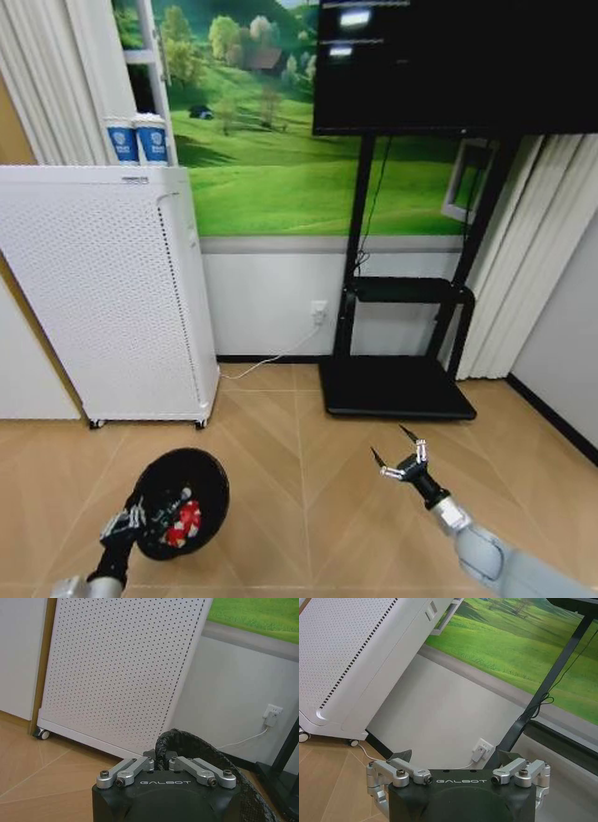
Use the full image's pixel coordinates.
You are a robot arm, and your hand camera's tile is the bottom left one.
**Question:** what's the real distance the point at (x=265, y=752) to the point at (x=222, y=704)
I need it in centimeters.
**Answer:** 41.1 centimeters.

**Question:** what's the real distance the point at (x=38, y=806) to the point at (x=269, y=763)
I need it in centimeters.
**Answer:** 124.0 centimeters.

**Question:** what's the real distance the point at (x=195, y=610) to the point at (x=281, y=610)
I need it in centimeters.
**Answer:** 68.1 centimeters.

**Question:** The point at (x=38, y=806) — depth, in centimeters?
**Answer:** 52.0 centimeters.

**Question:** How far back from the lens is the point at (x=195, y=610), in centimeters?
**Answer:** 61.0 centimeters.

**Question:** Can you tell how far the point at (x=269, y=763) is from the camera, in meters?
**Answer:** 1.148 meters.

